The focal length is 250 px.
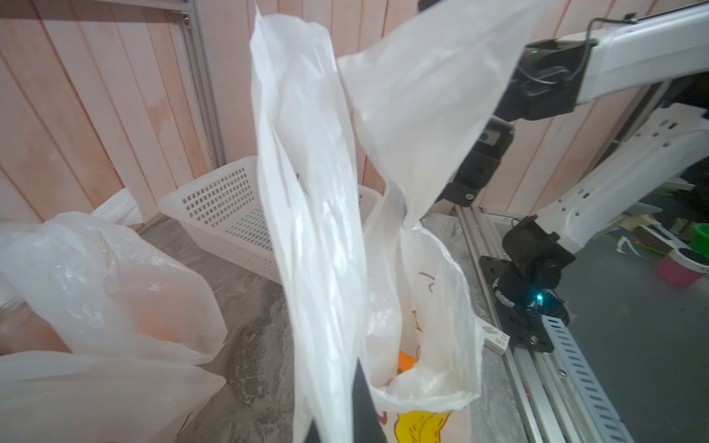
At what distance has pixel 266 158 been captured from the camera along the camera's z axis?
7.4 cm

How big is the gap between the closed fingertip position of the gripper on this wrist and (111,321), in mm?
257

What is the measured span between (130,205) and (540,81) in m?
0.51

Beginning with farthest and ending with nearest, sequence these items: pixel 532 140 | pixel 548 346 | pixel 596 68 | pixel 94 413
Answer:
pixel 532 140 > pixel 548 346 > pixel 596 68 > pixel 94 413

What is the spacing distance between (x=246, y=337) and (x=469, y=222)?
58.6cm

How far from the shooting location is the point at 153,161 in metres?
0.55

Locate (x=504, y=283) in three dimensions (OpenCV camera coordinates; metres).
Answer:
(0.291, 0.099, 0.460)

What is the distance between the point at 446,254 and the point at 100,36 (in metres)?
0.64

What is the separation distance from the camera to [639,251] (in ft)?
2.06

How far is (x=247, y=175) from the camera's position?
583 millimetres

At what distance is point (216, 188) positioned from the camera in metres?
0.52

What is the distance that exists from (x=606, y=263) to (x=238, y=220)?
0.87 meters

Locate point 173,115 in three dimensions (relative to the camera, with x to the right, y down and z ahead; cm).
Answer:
(-40.9, -24.4, 58.2)

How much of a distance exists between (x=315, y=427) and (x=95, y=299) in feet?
0.90

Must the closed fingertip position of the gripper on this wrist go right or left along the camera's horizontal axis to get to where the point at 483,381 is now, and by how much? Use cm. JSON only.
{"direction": "right", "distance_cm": 19.4}

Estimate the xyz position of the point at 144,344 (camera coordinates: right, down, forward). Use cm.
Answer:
(-20.4, 11.0, 24.9)

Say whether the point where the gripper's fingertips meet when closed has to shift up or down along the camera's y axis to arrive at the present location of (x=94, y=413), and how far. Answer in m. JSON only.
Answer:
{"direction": "down", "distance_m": 0.074}

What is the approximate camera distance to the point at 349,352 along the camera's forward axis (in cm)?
7.4

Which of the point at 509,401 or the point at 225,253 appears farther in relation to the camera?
the point at 225,253

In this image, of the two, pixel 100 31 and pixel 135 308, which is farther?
pixel 100 31

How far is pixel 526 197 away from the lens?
2.279ft

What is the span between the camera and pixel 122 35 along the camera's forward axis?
455 mm

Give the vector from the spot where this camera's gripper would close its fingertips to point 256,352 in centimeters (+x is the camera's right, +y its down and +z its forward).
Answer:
(-13.0, 11.6, 25.7)

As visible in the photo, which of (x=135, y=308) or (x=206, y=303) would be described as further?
(x=206, y=303)

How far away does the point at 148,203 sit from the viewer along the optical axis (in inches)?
21.75

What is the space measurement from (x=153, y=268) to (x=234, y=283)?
179 millimetres

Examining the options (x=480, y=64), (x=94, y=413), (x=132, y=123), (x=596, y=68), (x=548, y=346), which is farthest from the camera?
(x=132, y=123)
